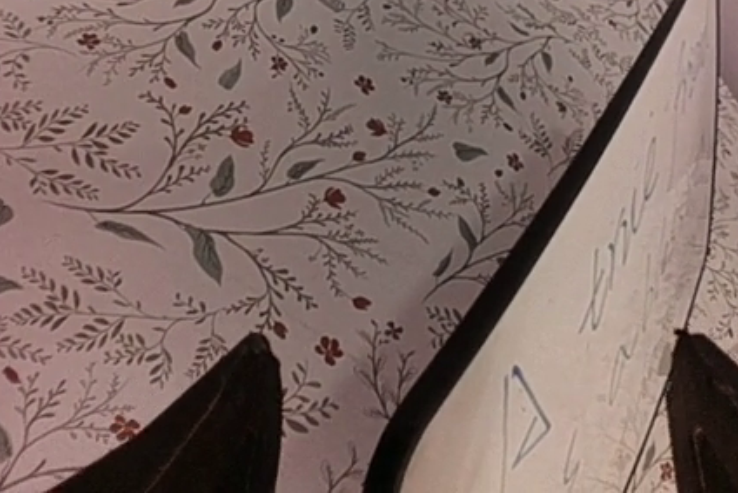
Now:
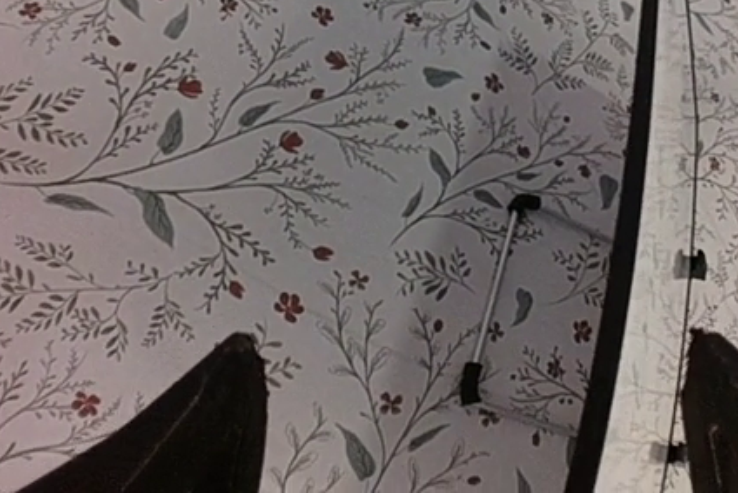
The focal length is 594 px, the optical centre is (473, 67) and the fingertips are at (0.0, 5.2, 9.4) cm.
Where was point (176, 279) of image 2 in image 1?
[223, 315]
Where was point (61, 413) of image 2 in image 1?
[98, 435]
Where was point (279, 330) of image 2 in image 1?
[319, 371]
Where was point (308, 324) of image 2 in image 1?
[346, 368]
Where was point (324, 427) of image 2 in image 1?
[357, 466]
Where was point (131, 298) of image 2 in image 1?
[177, 329]
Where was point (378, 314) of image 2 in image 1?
[410, 363]
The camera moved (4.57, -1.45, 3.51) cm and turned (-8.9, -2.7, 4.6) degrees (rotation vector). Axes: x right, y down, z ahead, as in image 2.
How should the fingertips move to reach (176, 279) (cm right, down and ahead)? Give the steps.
Match in image 1: (223, 315)
Lens distortion: too large to triangulate
Depth by eye ≈ 28.2 cm
Right of the camera ≈ -16.2 cm
Down from the camera ≈ 11.6 cm
From the fingertips = (right, down, depth) - fingertips = (-16.2, 11.6, 28.2) - (0.0, 5.2, 9.4) = (-16.2, 6.4, 18.8) cm
Would closing now pinch that exact spot? no
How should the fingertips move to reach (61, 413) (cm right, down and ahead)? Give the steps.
Match in image 1: (98, 435)
Lens distortion: too large to triangulate
Depth by eye ≈ 21.2 cm
Right of the camera ≈ -20.6 cm
Down from the camera ≈ 17.3 cm
From the fingertips = (right, down, depth) - fingertips = (-20.6, 17.3, 21.2) - (0.0, 5.2, 9.4) = (-20.6, 12.1, 11.8) cm
Would closing now pinch that exact spot? no
